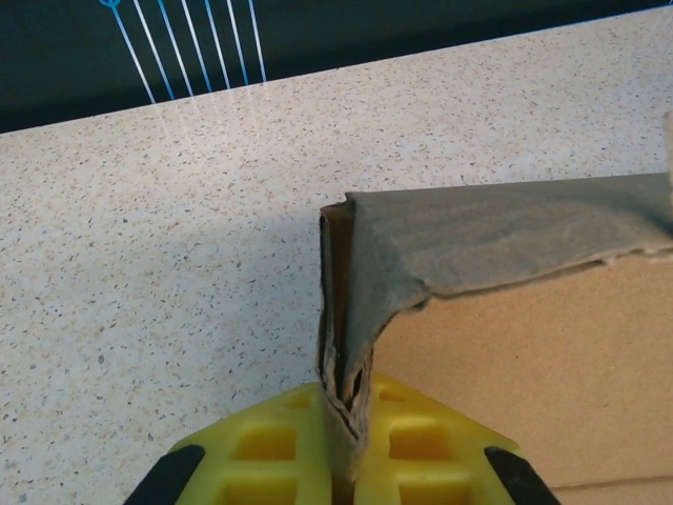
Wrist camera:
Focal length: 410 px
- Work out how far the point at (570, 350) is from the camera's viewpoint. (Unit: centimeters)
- 14.8 cm.
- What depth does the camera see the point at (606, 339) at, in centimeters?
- 14.8 cm.
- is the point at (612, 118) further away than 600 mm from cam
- Nope.
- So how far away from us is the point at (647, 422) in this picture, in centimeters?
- 17.2 cm.
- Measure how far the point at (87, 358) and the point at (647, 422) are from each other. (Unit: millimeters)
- 282 mm.
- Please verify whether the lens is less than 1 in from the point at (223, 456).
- Nope.
